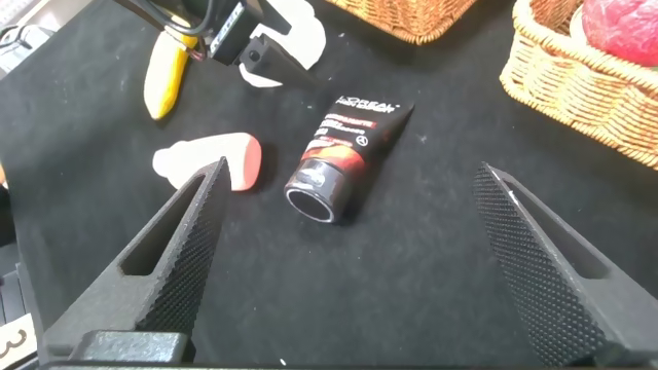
distance from camera to point (464,56) ... 298mm
farther from lens, point (583,176) or point (222,67) ... point (222,67)
distant one of point (154,293), point (523,66) ... point (523,66)
estimated depth of point (544,50) ... 215mm
